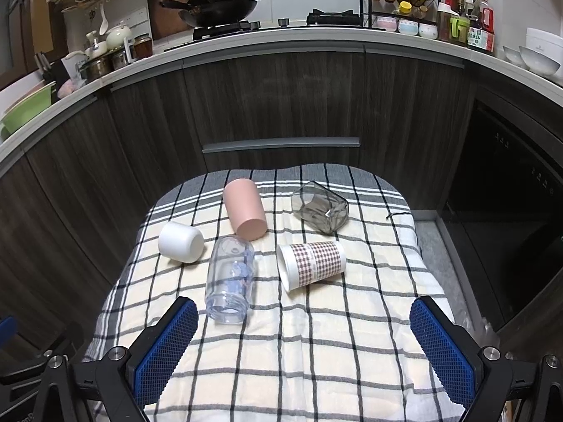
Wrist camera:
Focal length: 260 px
Prompt: Tell which is farther away: the pink cup at (244, 210) or the checked cloth.
Response: the pink cup

Prompt: Quick one: depth of the white cup at (181, 247)? Round it.
Response: 15 in

Prompt: The black oven and the plaid paper cup at (311, 266): which is further from the camera?
Response: the black oven

Prompt: Does the pink cup at (244, 210) surpass 1.5 in in width? True or false?
Response: true

Prompt: How wide does the plaid paper cup at (311, 266) measure? Round it.
Response: 2 in

